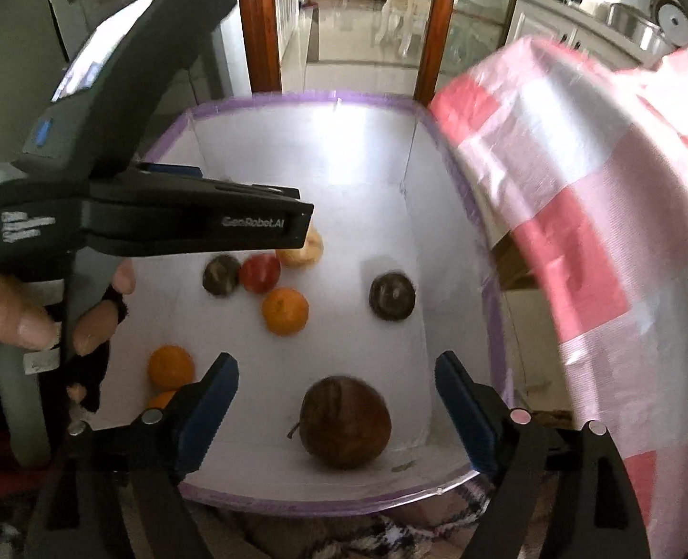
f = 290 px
Where along the depth axis is the large brown stemmed fruit at (345, 429), counting from the camera? Round it.
Answer:
I'd estimate 17 centimeters.
What's the camera's distance to point (413, 163)? Round it.
Answer:
Maybe 29 centimeters.
From this vantage point, how far off is point (322, 287)? Round it.
Answer:
Around 28 centimeters.
From this vantage point, how far off is point (225, 286)? Round it.
Answer:
The camera is 25 centimeters from point (225, 286).
is point (539, 101) more distant from the lens than point (387, 420)
Answer yes or no.
Answer:
no
